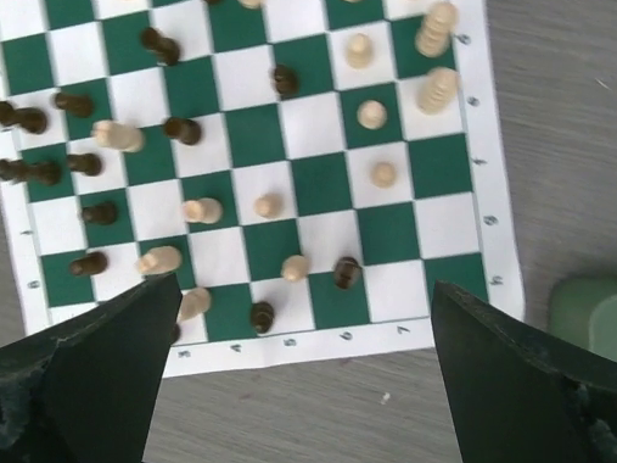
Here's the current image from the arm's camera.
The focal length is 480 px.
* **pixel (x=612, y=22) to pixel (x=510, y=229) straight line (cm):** 13
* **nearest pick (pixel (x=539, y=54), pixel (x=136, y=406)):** pixel (x=136, y=406)
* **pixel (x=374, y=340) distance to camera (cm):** 30
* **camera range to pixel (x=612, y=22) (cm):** 27
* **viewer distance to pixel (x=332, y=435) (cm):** 31
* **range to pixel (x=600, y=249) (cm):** 28
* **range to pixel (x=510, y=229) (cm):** 29
